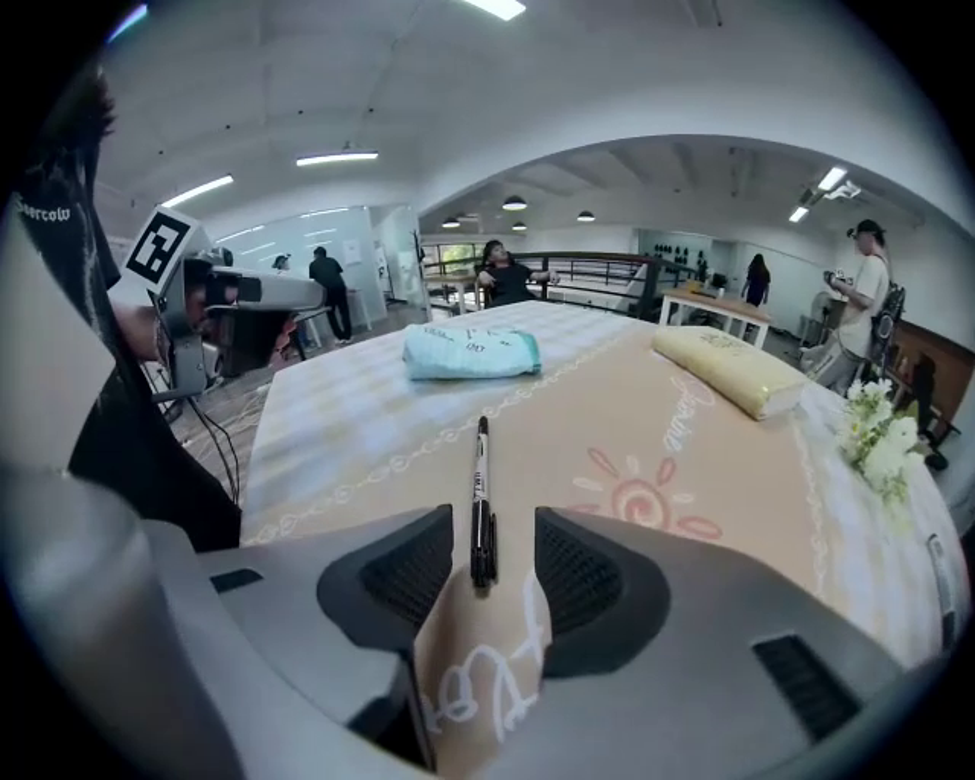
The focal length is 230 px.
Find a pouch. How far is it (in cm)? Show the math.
Pixel: (469, 352)
Opposite edges: (402, 353), (538, 349)
Span in pixels = sqrt((538 - 402)^2 + (353 - 349)^2) = 136 px
True span: about 18.0 cm
Depth = focal length * true span / span in pixels = 230 * 18.0 / 136 = 30.4 cm
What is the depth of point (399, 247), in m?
4.663
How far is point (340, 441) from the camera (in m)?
0.205
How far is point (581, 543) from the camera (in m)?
0.065
